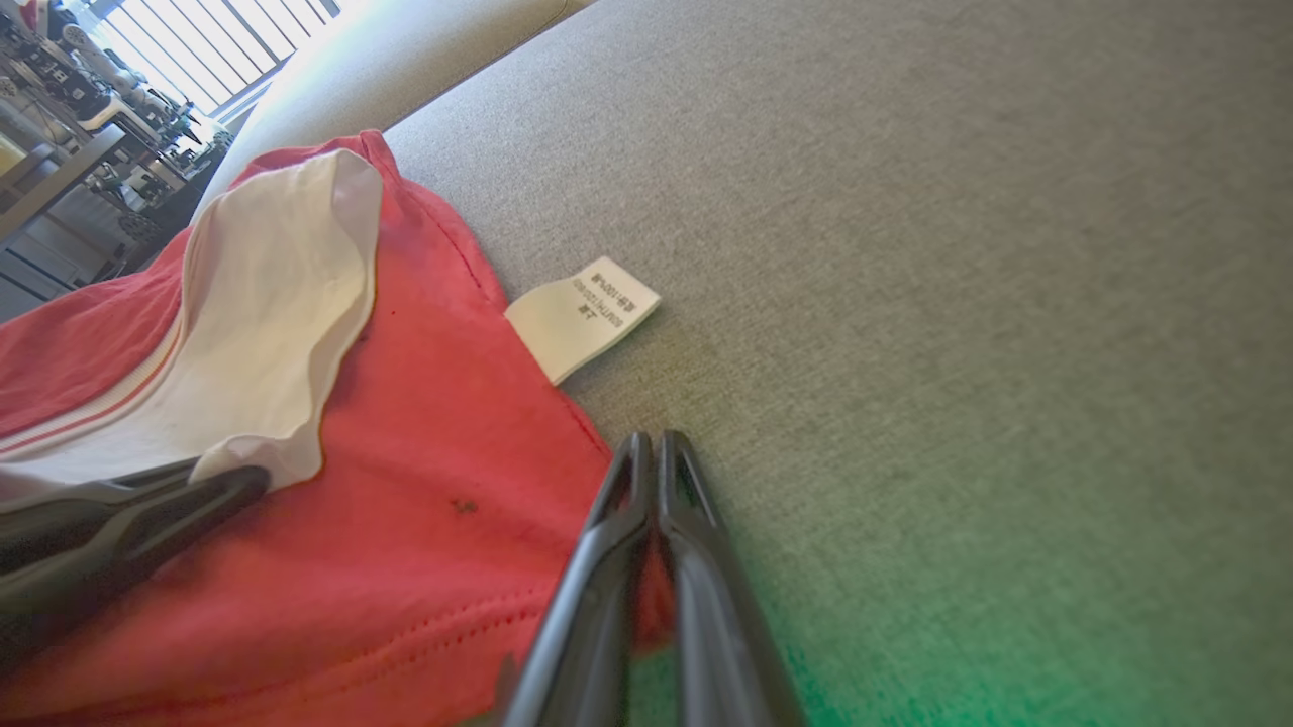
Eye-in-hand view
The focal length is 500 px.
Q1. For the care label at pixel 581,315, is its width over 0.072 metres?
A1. No.

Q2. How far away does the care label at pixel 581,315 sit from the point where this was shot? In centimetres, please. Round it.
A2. 12 centimetres.

